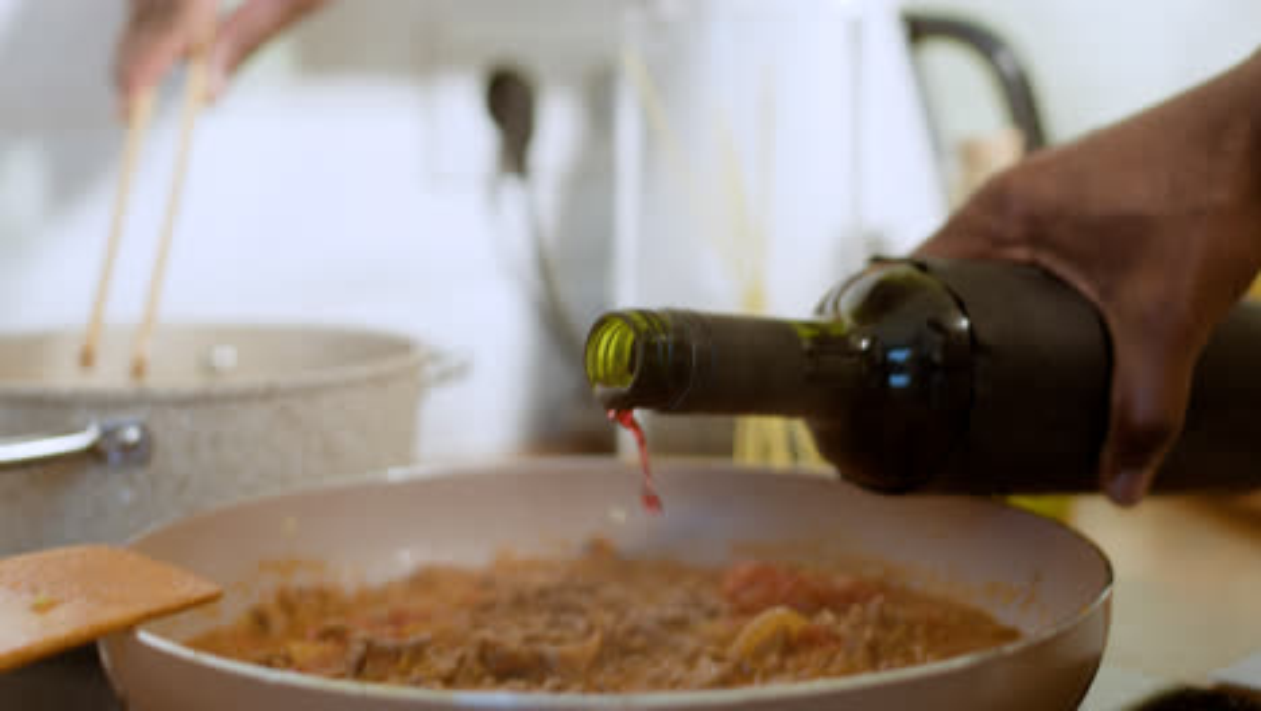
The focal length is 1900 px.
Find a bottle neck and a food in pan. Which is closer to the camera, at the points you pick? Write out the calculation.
Bottle neck: pixel (723, 364), depth ≈ 54.8 cm
Food in pan: pixel (604, 623), depth ≈ 60.5 cm
Depths: 54.8 < 60.5
Closer: bottle neck
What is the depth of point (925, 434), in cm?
60.3
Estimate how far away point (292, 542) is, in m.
0.65
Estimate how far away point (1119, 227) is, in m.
0.63
